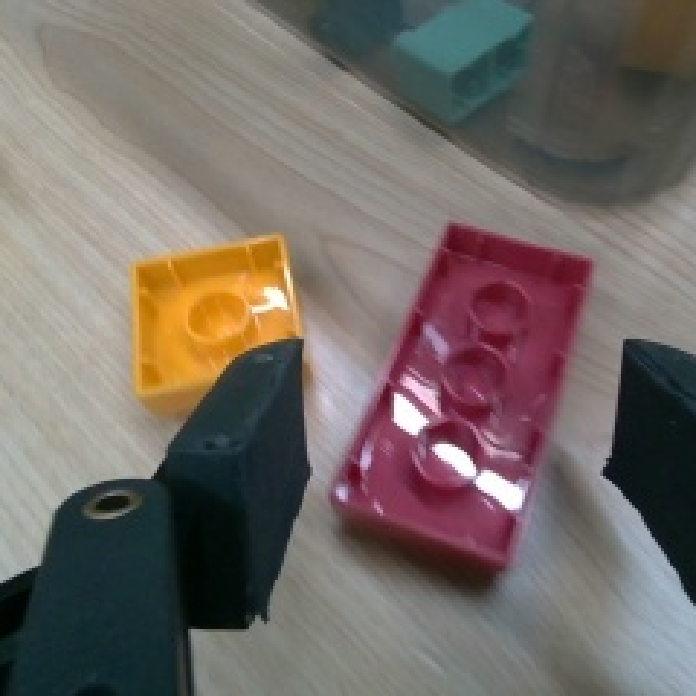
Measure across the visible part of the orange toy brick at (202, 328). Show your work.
Actual size ≈ 3.1 cm
Opposite edges: (135, 342), (297, 310)
Size in the image = √((297 - 135)² + (342 - 310)²) = 165 px
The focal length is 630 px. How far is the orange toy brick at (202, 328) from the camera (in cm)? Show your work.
Depth = focal length · actual size / size in the image = 630 · 3.1 / 165 = 11.8 cm
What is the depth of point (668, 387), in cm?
8.0
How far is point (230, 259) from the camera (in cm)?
13.1
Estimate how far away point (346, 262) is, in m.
0.146
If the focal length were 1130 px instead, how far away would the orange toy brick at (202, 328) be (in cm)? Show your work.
Depth = focal length · actual size / size in the image = 1130 · 3.1 / 165 = 21.2 cm
